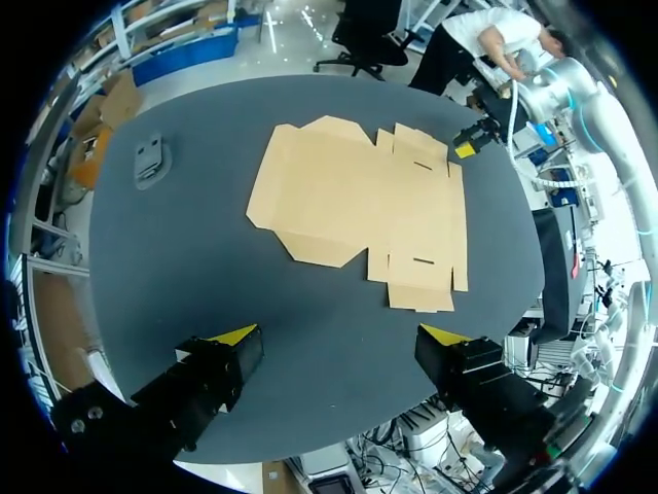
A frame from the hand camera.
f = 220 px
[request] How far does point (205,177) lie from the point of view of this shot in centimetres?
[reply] 27.1cm
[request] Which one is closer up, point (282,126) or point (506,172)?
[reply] point (282,126)
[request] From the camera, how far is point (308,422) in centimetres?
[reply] 25.3cm
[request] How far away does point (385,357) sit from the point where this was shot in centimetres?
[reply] 30.4cm
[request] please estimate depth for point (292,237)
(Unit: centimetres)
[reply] 29.5cm
